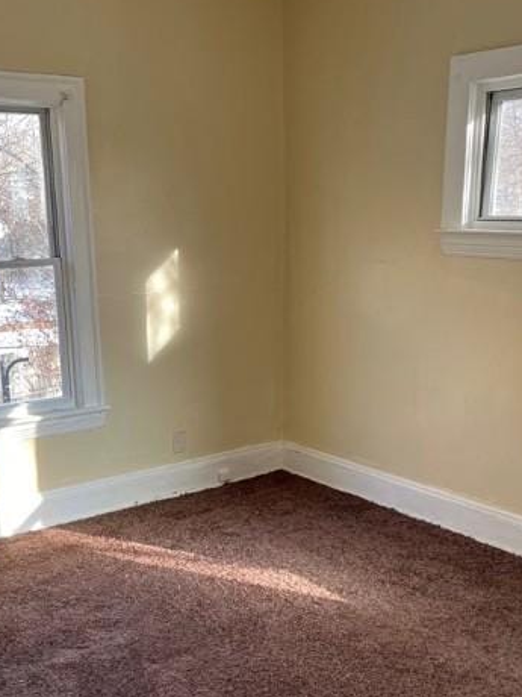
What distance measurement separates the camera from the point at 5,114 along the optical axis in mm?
3539

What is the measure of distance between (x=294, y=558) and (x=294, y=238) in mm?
1744

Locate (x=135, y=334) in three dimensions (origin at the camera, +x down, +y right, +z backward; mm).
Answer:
(-64, -600, -3967)

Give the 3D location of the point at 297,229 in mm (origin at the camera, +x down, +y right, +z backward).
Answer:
(-605, 187, -4371)

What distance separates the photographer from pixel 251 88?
423cm

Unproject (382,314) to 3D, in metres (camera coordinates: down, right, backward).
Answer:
(-0.16, 0.57, -3.96)

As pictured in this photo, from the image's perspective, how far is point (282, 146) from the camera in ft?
14.4

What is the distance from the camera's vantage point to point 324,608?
2.98 m

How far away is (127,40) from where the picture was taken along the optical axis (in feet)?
12.4

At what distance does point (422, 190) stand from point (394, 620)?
1.85 m

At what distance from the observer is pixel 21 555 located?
345cm

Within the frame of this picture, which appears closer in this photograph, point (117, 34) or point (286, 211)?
point (117, 34)

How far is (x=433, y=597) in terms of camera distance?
3.06 meters

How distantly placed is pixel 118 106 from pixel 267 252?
1059 millimetres

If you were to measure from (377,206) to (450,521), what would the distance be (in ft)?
4.86

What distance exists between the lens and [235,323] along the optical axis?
433 cm

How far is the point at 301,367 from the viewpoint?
446 cm

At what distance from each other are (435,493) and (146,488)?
4.63 ft

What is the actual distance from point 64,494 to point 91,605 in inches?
35.0

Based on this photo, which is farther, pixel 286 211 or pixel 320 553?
pixel 286 211
